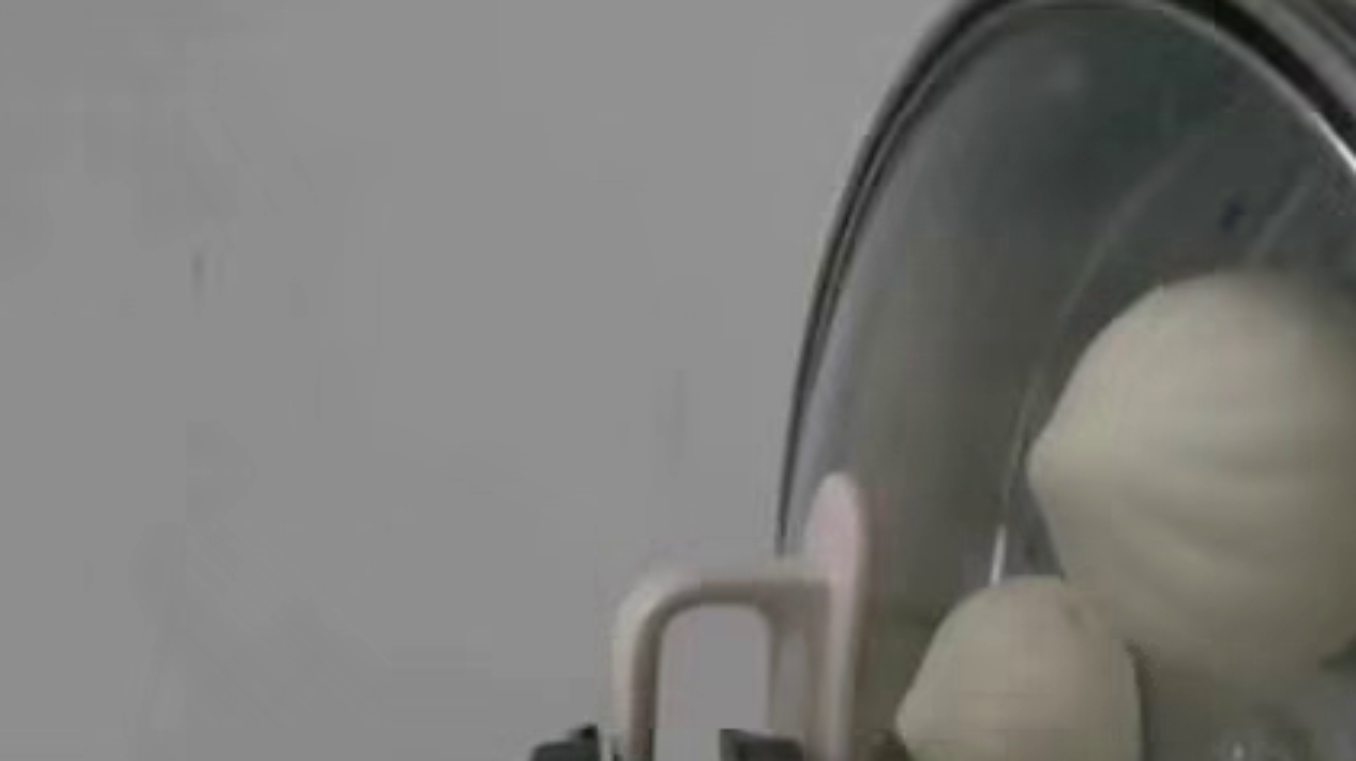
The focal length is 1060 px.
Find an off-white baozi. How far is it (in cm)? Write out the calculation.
Pixel: (1229, 451)
Opposite edges: (1168, 659), (1294, 282)
Span in the image = √((1294 − 1168)² + (659 − 282)²) = 397 px
Physical span ≈ 7.2 cm
Distance from the camera = focal length × physical span / span in the image = 1060 × 7.2 / 397 = 19.2 cm
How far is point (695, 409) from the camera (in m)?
0.491
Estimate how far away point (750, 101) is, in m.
0.478
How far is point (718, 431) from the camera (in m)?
0.492
